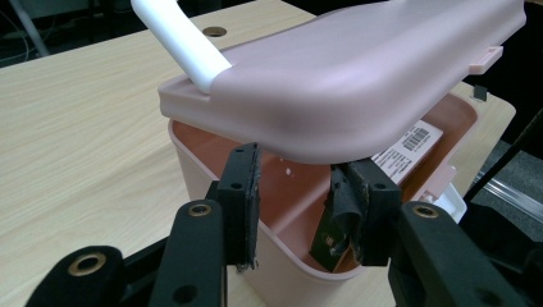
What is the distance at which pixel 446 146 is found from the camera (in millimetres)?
244

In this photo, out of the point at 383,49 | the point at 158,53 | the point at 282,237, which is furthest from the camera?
the point at 158,53

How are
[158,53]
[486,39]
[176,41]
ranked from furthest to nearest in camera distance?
[158,53] > [486,39] > [176,41]

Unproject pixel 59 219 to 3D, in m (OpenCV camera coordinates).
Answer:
(-0.207, 0.064, 0.270)

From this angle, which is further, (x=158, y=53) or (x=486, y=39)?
(x=158, y=53)

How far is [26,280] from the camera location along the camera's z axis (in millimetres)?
232

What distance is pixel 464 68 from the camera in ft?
0.54

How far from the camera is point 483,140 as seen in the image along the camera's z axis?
15.65 inches

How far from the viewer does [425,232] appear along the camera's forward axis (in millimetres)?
61

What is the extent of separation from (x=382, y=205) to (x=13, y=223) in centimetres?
33.8

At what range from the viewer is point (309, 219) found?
293 mm

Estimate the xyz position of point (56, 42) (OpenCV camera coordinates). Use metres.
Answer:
(-1.244, -0.643, 1.598)

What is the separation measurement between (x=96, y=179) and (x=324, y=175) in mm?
255

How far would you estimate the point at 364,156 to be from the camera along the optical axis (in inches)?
3.78

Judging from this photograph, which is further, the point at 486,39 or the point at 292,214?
the point at 292,214

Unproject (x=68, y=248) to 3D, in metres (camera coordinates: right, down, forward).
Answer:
(-0.185, 0.087, 0.252)

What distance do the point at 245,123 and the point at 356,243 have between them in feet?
0.22

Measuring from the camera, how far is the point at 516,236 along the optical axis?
0.36 m

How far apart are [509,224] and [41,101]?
0.67 meters

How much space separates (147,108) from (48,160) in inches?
5.21

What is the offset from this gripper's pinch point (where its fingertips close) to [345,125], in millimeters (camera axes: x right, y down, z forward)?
(15, -17, -22)

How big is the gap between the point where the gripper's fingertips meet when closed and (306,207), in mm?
198

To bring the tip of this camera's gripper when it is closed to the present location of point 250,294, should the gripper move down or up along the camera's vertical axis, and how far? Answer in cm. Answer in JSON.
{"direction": "down", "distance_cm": 11.3}

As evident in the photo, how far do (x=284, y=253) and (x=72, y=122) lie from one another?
36.0cm

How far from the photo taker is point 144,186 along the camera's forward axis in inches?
11.94

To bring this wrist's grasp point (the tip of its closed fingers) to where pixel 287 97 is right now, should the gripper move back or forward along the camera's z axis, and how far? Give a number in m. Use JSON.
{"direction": "back", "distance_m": 0.019}

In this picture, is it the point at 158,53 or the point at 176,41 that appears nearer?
the point at 176,41
